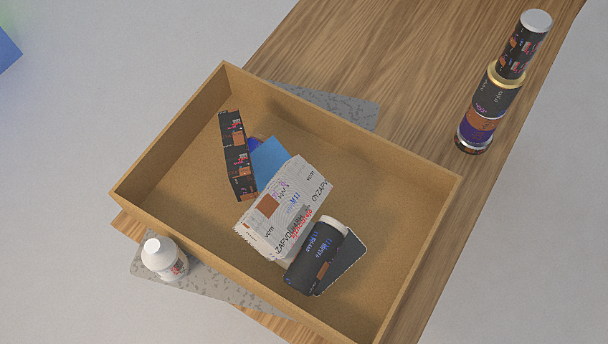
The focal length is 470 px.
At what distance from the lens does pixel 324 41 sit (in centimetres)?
127.1

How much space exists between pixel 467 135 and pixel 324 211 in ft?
1.213

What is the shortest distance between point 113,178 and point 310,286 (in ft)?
4.160

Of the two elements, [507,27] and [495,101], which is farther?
[507,27]

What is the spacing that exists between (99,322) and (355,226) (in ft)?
3.524

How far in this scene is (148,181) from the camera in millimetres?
1045

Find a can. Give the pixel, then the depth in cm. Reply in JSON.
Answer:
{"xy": [495, 93], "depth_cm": 90.5}

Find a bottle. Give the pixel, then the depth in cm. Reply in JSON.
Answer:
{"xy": [165, 259], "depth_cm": 88.8}

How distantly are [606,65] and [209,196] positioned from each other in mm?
1900

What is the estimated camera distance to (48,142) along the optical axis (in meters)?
1.929

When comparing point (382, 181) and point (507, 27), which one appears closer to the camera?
point (382, 181)

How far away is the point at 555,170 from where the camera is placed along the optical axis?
1.820 meters

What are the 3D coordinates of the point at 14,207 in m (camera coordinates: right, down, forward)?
(-1.117, 0.137, 1.801)

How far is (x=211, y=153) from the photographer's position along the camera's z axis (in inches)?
43.98

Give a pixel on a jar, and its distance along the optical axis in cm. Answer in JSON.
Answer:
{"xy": [315, 255], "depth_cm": 86.6}

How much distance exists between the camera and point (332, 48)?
4.133 ft

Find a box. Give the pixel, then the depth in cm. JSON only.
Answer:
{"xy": [283, 208], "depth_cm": 86.6}

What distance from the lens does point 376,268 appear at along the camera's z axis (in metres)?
0.982

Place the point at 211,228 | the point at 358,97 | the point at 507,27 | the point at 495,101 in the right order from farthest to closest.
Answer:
1. the point at 507,27
2. the point at 358,97
3. the point at 211,228
4. the point at 495,101

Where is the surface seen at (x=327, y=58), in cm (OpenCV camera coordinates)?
(6.2, -30.3, 124.4)

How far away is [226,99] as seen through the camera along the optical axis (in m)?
1.183
